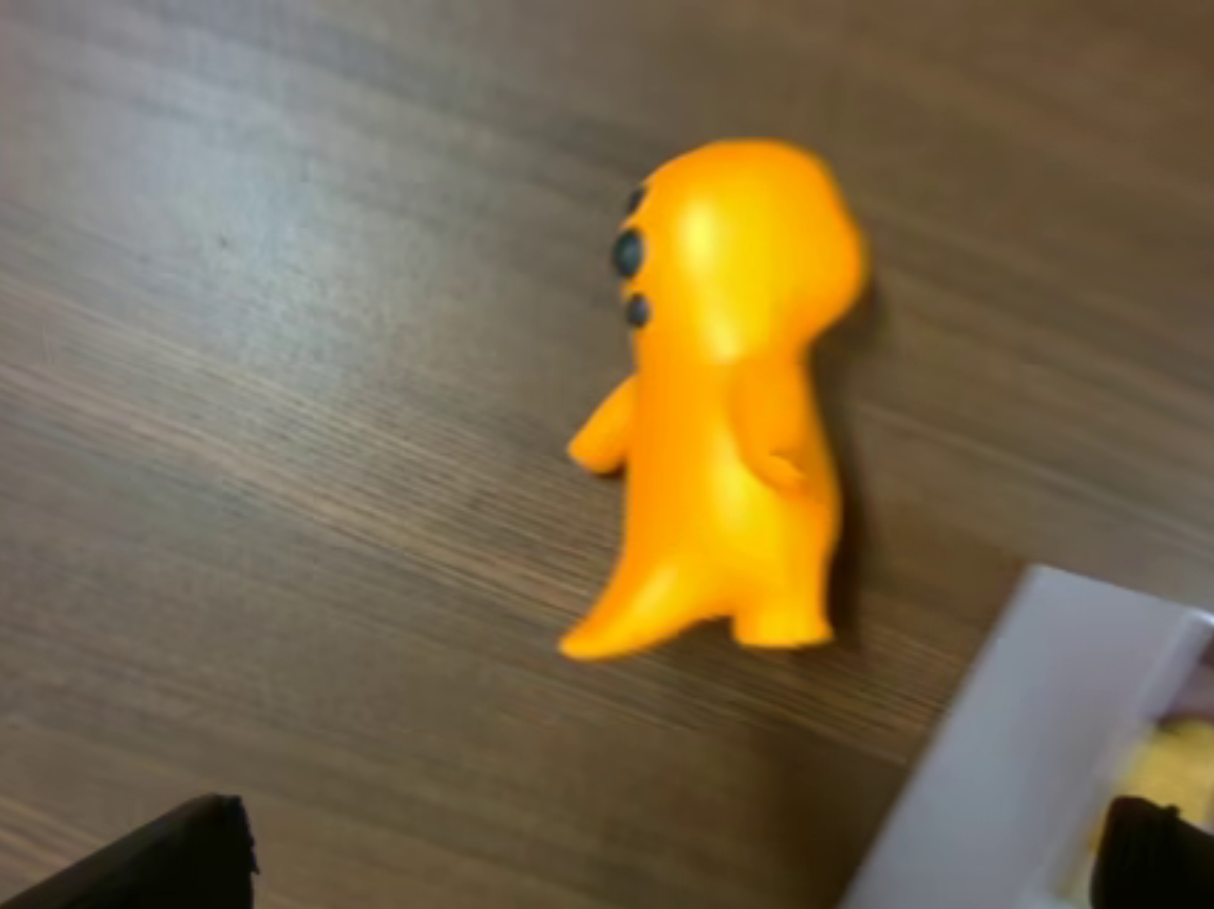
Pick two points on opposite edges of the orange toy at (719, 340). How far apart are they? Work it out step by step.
True size ≈ 12.9 cm
Opposite edges: (692, 622), (739, 140)
Size in pixels = √((739 − 692)² + (622 − 140)²) = 484 px
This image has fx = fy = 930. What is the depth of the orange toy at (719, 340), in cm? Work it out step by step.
Distance from the camera = focal length × true size ÷ size in pixels = 930 × 12.9 ÷ 484 = 24.8 cm
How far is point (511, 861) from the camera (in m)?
0.307
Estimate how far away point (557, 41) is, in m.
0.294
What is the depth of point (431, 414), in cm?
29.8
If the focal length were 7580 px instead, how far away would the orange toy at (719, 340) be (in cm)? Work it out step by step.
Distance from the camera = focal length × true size ÷ size in pixels = 7580 × 12.9 ÷ 484 = 202.0 cm
